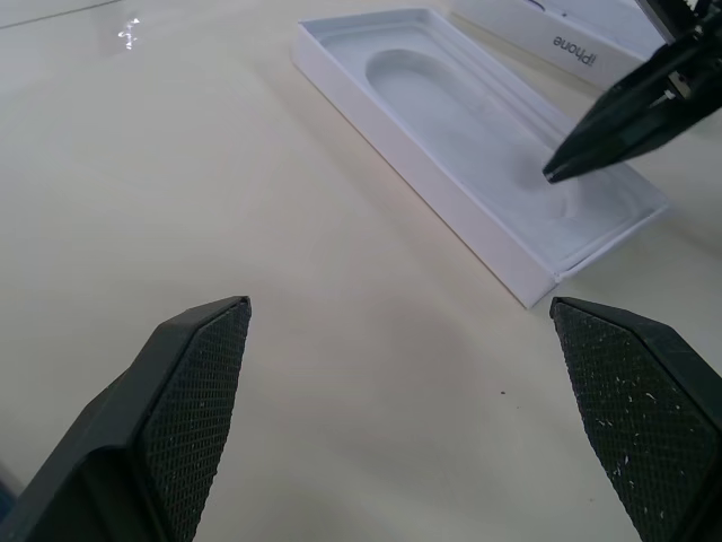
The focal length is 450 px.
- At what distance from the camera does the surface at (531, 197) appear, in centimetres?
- approx. 21.6 cm
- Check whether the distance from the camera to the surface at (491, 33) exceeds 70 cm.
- no
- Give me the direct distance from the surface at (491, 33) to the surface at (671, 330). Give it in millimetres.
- approx. 319 mm
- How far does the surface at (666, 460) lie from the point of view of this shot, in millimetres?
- approx. 65 mm
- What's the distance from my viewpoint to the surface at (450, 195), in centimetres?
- approx. 18.9 cm
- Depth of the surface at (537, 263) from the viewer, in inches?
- approx. 6.9 in
